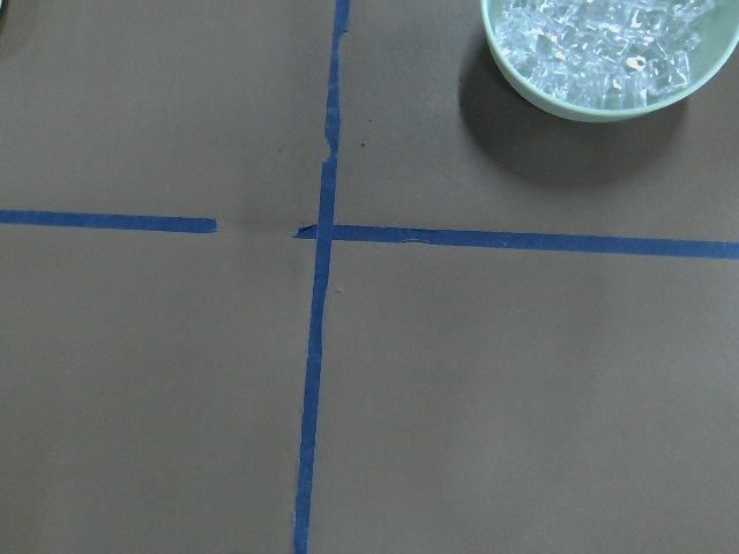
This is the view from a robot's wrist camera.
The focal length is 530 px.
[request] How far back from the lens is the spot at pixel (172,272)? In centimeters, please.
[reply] 35.1 cm
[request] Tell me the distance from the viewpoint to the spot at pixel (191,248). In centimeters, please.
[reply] 35.1 cm
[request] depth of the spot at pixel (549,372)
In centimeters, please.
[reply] 32.1 cm
